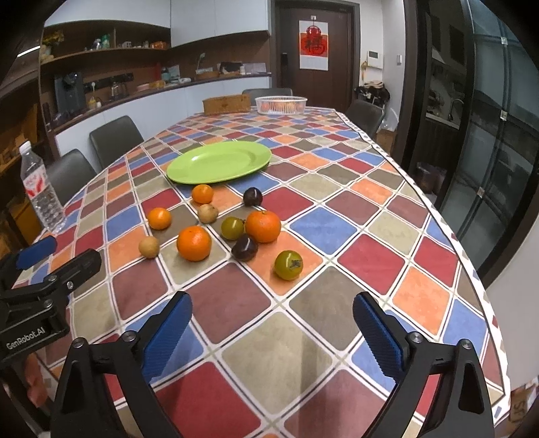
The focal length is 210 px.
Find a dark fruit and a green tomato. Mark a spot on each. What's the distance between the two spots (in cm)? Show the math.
Dark fruit: at (246, 247), depth ≈ 21.3 cm
Green tomato: at (289, 262), depth ≈ 19.3 cm
Difference across the image ≈ 4.5 cm
Depth difference = 21.3 - 19.3 = 2.0 cm
Straight-line distance = sqrt(difference across the image^2 + depth difference^2) = sqrt(4.5^2 + 2.0^2) = 4.9 cm
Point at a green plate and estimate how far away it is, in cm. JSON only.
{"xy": [225, 160], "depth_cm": 42.7}
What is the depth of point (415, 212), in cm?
28.8
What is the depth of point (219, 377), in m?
0.131
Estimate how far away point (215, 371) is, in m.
0.135
